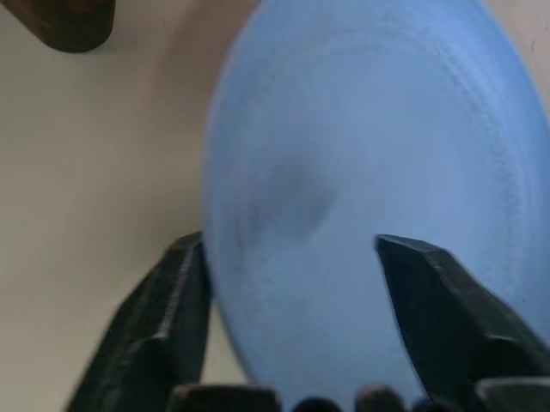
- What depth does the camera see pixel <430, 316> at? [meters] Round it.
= 0.08
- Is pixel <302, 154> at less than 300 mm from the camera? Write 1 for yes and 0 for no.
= 1
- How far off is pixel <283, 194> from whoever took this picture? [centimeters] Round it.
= 12
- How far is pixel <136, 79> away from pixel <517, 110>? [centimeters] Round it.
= 20
